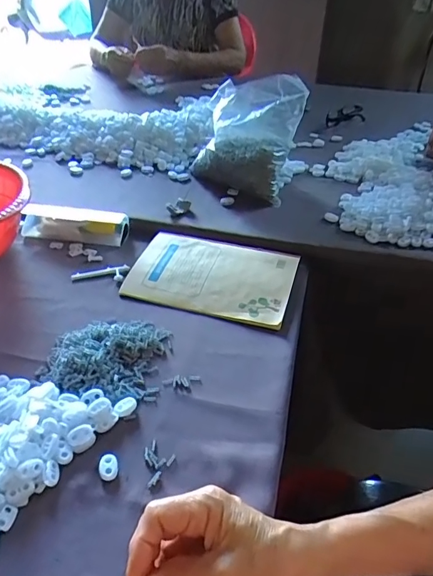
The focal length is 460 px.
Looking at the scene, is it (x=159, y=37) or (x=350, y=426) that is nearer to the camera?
(x=350, y=426)

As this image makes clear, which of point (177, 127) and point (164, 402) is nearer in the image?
point (164, 402)

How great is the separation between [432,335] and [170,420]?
499 millimetres

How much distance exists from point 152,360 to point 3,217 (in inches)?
10.74

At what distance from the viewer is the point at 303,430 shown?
34.89 inches

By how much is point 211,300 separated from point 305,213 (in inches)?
9.69

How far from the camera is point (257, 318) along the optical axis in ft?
1.784

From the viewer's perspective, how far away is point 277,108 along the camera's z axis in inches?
30.05

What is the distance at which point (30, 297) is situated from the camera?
0.588 m

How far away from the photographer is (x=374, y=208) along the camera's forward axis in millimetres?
700

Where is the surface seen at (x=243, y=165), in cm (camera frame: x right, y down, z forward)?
(4.4, -20.2, 74.8)

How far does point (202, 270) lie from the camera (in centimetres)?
60.4

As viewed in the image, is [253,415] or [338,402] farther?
[338,402]

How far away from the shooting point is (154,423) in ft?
1.419

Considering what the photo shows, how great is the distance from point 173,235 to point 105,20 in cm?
145.8

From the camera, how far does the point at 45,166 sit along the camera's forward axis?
34.22 inches

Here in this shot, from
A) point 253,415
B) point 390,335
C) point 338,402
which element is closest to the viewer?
point 253,415

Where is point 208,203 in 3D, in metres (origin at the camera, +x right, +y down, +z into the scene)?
(-0.014, -0.139, 0.753)

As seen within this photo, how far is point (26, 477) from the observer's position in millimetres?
374

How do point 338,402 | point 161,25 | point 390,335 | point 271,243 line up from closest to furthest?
point 271,243, point 390,335, point 338,402, point 161,25

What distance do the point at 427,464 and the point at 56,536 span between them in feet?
2.407

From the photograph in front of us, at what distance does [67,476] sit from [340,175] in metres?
0.681

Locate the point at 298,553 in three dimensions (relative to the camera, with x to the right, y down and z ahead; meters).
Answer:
(0.054, 0.174, 0.298)
